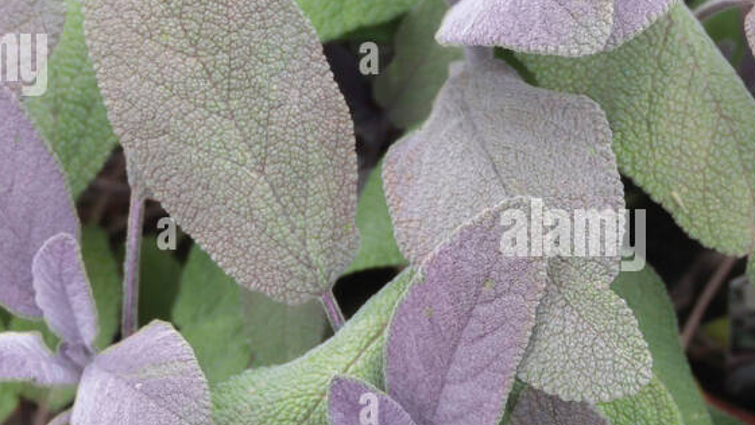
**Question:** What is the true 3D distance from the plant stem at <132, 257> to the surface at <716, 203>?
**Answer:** ~8.9 cm

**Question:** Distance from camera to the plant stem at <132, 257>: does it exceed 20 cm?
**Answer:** yep

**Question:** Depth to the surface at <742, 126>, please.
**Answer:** ~35.5 cm

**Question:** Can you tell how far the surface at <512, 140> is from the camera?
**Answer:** ~34.4 cm

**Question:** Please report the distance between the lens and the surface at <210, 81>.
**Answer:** ~33.9 cm

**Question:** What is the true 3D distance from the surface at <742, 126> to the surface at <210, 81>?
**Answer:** ~7.8 cm

